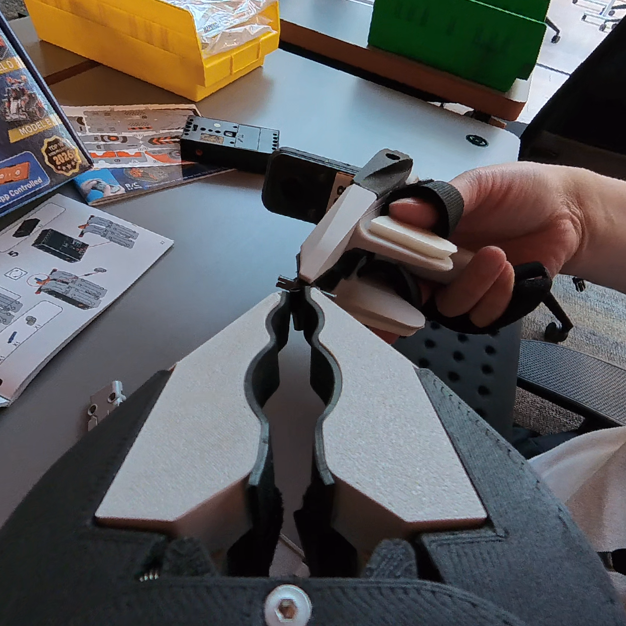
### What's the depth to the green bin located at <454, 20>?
0.687 m

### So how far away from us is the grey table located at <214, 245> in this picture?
0.379 m

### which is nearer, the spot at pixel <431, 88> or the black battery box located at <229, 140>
the black battery box located at <229, 140>

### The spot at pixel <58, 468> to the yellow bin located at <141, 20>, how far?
0.590 m

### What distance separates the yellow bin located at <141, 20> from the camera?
0.494 m

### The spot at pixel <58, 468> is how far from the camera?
0.070 m

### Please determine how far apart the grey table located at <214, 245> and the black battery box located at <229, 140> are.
0.144 m

